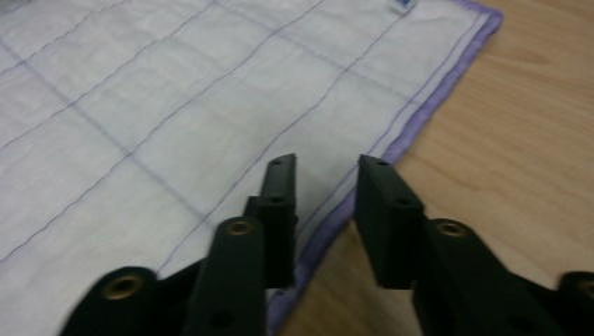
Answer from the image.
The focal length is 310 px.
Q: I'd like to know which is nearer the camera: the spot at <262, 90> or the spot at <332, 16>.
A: the spot at <262, 90>
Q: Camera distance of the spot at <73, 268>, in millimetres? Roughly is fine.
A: ~106 mm
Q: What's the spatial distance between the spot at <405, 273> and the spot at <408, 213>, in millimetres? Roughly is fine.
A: ~15 mm
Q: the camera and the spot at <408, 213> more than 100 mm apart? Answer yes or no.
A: no
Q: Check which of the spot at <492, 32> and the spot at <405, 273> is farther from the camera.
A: the spot at <492, 32>
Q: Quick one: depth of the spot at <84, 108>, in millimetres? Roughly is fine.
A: ~142 mm
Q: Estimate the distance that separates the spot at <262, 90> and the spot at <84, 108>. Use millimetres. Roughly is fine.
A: ~84 mm
